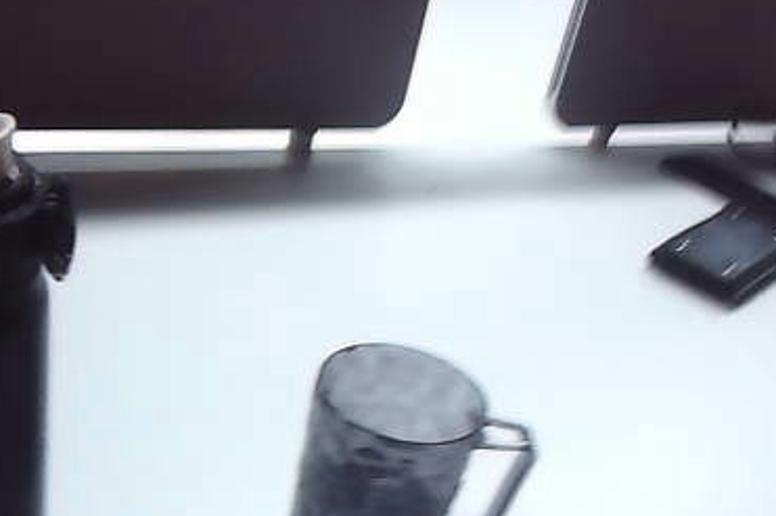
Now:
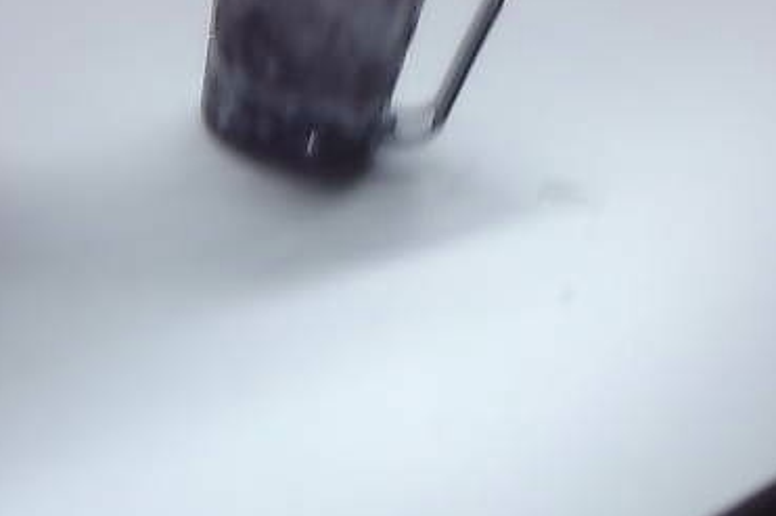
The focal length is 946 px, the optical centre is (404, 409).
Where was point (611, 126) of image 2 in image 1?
[647, 506]
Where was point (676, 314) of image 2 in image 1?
out of view
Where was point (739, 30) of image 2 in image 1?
[770, 376]
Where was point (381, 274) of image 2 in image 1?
out of view
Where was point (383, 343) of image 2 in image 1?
out of view
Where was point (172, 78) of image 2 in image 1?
[263, 504]
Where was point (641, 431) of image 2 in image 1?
out of view
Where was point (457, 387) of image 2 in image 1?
out of view
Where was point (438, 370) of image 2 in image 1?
out of view
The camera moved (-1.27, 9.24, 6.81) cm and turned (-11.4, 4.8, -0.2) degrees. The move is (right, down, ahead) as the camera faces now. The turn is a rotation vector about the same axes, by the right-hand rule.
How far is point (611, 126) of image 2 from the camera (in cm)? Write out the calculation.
Match in image 1: (647, 506)
Lens distortion: small
Without the rotation = (647, 506) rotated by (11.4, -4.8, 0.2) degrees = (564, 318)
Shift in y = 318 - 126 = 192 px
Pixels from centre = 318 - 409 = -91 px
Depth = (focal length * move down - pixels from centre * move ahead) / shift = (946 * 9.24 - (-91) * 6.81) / 192 = (8741.04 - (-619.71)) / 192 = 9360.75 / 192 = 48.8 cm
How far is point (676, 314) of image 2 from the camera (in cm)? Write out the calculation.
Match in image 1: out of view, so can't triangulate
Estimated depth ≈ 38.5 cm
